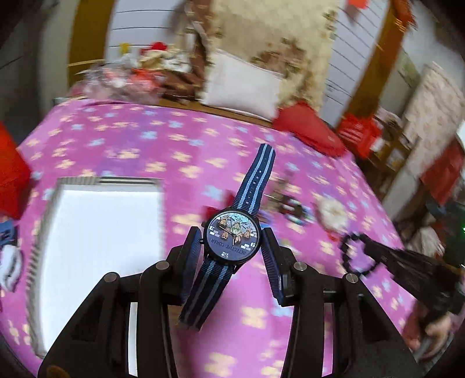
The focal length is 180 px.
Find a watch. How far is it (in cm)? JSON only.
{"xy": [231, 240], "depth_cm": 11.4}
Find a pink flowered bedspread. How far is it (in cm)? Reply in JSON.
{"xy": [202, 155], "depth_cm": 45.9}
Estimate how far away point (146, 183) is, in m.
0.309
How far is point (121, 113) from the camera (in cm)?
51.2
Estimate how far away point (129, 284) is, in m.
0.065
